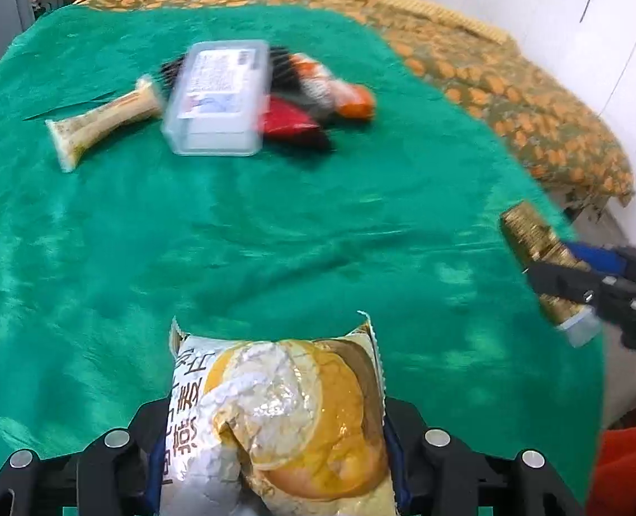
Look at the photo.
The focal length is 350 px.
For this image, determine the depth of the spot at pixel (x=150, y=464). Reply in plain English.
Somewhere near 6.2 centimetres.
What's the additional depth of the spot at pixel (x=354, y=29) compared with the spot at pixel (x=14, y=217)? Reply in plain English.
The spot at pixel (x=354, y=29) is farther by 38.6 centimetres.
how far away is the spot at pixel (x=294, y=197) from the camera in this shot
Reply in plain English.
It's about 21.3 centimetres away.
is the spot at pixel (x=481, y=403) more distant from the lens than the spot at pixel (x=294, y=377)
Reply YES or NO.
YES
What distance is there between the spot at pixel (x=294, y=377) and the spot at pixel (x=150, y=464)? Reply in plain English.
roughly 4.1 centimetres
